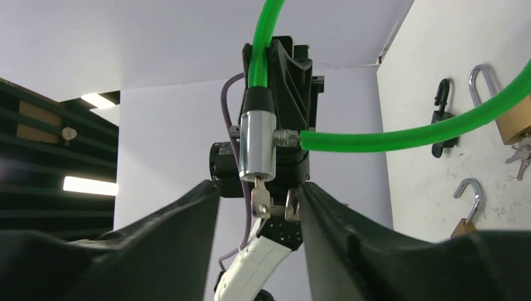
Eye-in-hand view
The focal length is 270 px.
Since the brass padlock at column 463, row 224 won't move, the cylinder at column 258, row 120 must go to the right in the image to meet it.
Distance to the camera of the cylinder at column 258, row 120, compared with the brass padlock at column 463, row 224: closer.
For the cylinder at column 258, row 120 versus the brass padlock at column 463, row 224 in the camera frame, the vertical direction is up.
